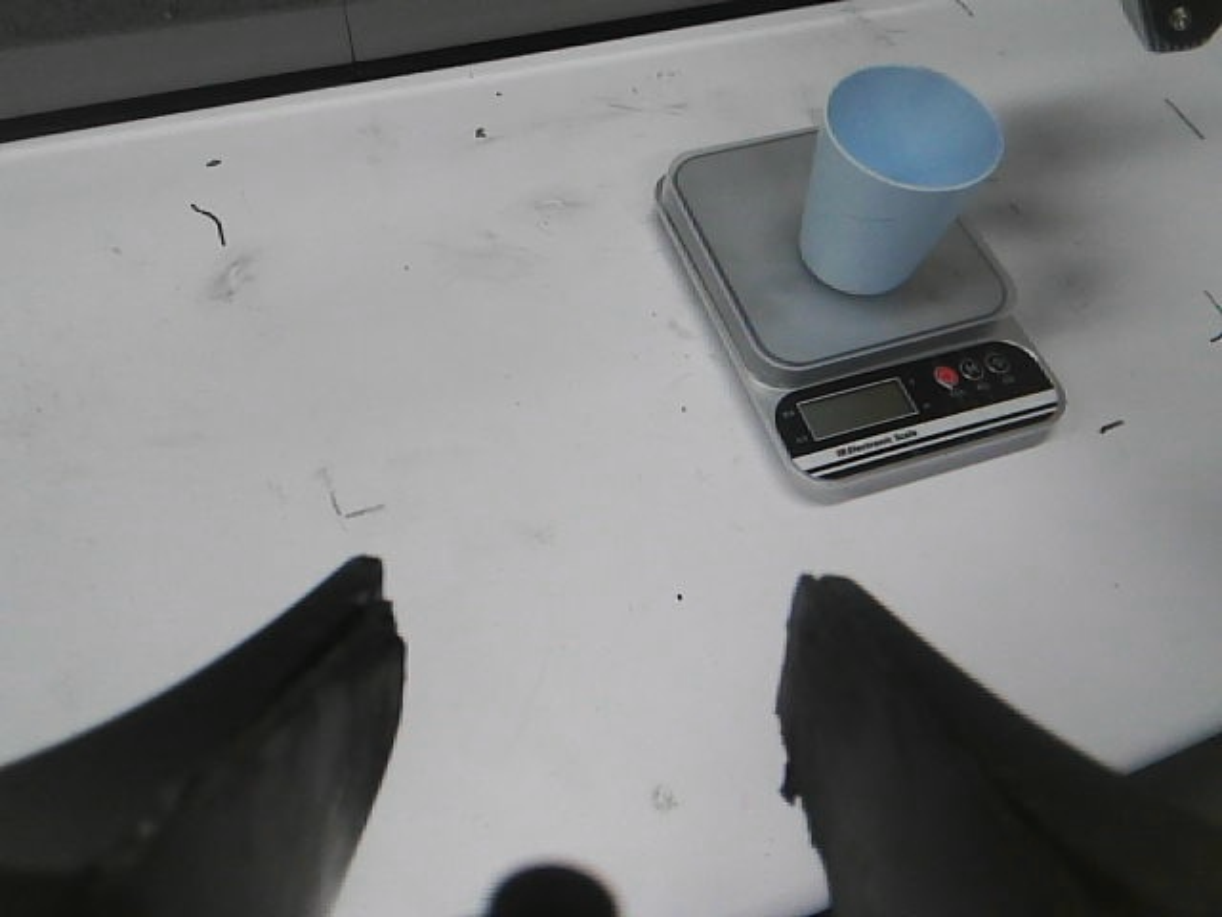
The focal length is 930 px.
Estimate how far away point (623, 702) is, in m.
0.38
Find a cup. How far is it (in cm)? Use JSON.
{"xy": [905, 144], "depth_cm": 43.5}
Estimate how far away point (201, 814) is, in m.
0.07
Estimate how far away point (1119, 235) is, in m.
0.54
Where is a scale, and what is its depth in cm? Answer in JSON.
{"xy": [919, 381], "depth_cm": 44.6}
